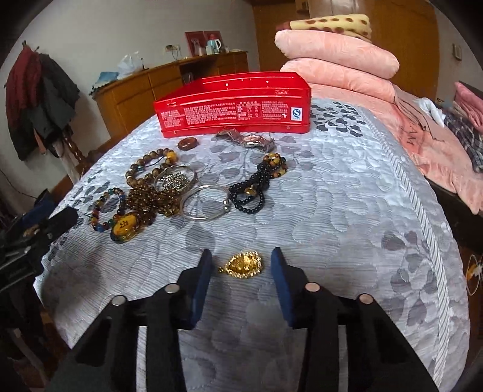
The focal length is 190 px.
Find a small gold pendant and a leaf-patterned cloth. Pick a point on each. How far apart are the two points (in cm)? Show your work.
Small gold pendant: at (241, 265), depth ≈ 12.2 cm
Leaf-patterned cloth: at (332, 226), depth ≈ 13.6 cm
Offset across the image ≈ 7.7 cm
Depth offset = 13.6 - 12.2 = 1.4 cm
Straight-line distance = sqrt(offset across the image^2 + depth offset^2) = sqrt(7.7^2 + 1.4^2) = 7.8 cm
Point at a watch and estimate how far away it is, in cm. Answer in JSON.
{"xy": [251, 140], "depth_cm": 23.1}
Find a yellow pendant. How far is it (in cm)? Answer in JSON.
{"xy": [124, 231], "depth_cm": 14.9}
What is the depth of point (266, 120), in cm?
24.6
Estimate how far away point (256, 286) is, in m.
0.113
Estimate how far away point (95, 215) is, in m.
0.172
